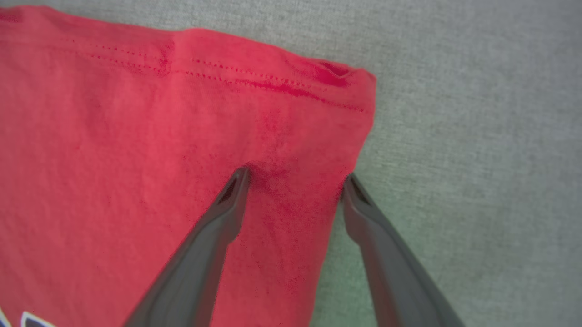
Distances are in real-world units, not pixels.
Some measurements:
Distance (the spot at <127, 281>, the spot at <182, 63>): 4.5 inches
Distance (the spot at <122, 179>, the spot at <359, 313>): 5.3 inches
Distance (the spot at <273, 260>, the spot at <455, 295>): 3.6 inches
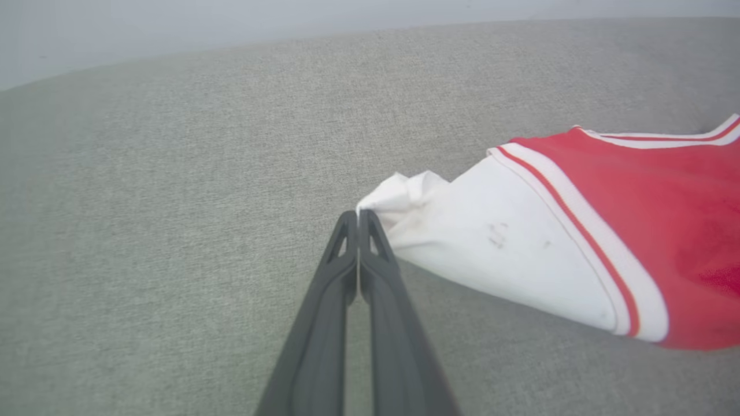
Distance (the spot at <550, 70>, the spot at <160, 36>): 19.3 inches
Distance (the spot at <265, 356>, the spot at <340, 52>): 9.9 inches
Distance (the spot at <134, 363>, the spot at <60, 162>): 6.6 inches
